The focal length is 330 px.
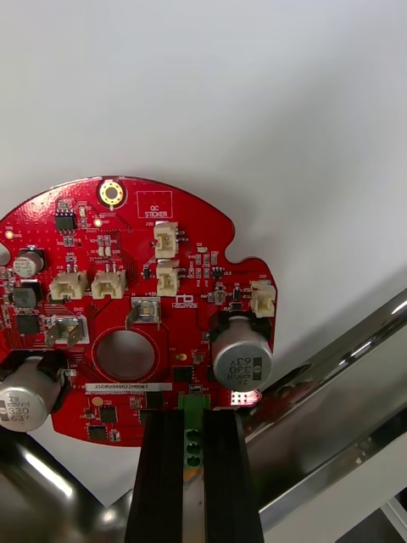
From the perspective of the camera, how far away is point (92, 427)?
106 mm

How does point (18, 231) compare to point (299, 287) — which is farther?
point (299, 287)

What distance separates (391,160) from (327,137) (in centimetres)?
2.6

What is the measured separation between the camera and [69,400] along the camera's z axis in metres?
0.103

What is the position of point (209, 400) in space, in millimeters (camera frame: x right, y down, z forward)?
(5, 44, 106)

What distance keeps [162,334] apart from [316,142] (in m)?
0.079

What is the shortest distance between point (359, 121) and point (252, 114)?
3.7 centimetres

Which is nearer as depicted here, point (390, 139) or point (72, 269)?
point (72, 269)

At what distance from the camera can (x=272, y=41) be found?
0.323ft

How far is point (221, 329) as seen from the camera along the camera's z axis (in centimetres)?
9.3

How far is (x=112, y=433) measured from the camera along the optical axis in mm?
108

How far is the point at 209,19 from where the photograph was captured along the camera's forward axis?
94 mm

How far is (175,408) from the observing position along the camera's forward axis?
0.107 metres

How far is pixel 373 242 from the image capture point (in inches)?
4.77

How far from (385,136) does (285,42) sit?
4.6cm

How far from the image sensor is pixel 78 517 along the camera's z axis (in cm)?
12.5

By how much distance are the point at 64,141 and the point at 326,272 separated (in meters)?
0.097

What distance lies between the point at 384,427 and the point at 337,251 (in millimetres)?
60

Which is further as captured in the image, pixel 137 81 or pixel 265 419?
pixel 265 419

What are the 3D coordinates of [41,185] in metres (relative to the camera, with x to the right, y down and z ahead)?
(-0.045, -0.023, 0.098)

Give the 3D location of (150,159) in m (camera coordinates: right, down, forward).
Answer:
(-0.014, -0.032, 0.101)
